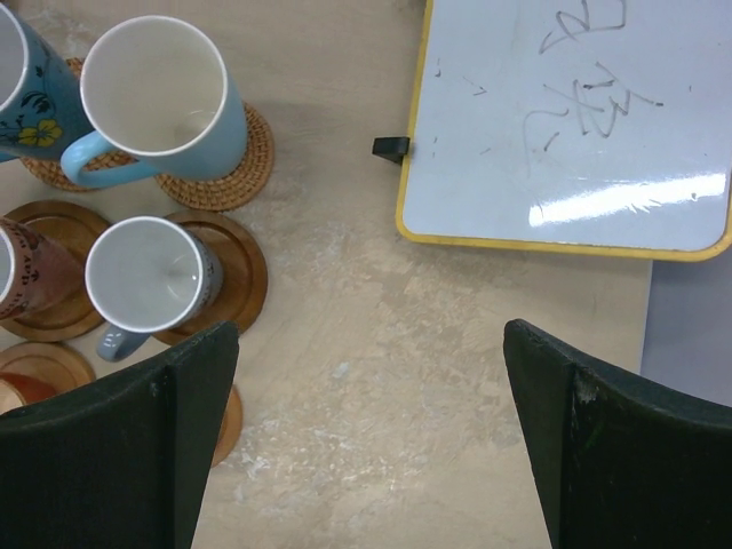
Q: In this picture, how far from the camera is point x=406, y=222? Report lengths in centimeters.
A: 34.2 centimeters
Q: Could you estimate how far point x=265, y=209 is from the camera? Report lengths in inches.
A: 14.4 inches
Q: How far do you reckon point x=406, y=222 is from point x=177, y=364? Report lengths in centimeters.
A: 25.5 centimeters
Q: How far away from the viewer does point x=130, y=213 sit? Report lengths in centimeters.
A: 35.8 centimeters
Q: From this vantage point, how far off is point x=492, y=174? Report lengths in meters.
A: 0.313 meters
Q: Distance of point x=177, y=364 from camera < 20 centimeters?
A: yes
